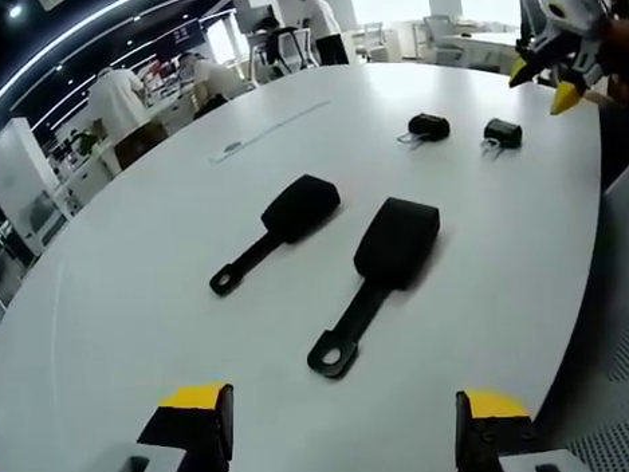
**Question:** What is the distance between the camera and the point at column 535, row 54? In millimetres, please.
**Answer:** It's 221 millimetres away.

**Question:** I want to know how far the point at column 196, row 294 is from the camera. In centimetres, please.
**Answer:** Looks like 27.2 centimetres.

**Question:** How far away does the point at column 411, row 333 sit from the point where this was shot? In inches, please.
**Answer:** Roughly 7.3 inches from the viewpoint.

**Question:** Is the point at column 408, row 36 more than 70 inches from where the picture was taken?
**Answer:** Yes

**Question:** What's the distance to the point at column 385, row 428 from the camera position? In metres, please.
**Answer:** Roughly 0.142 metres.

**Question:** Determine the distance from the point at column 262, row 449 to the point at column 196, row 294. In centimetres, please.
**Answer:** About 17.0 centimetres, straight-line.

